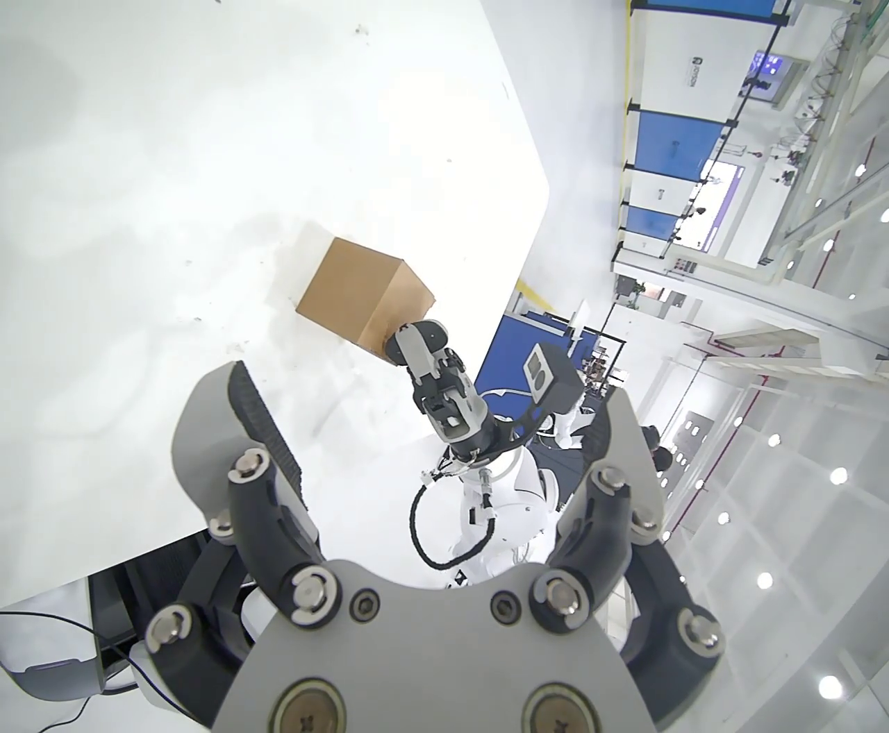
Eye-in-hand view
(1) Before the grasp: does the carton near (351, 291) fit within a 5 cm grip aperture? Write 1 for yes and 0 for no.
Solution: 0
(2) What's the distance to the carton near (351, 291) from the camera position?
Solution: 28.8 cm.
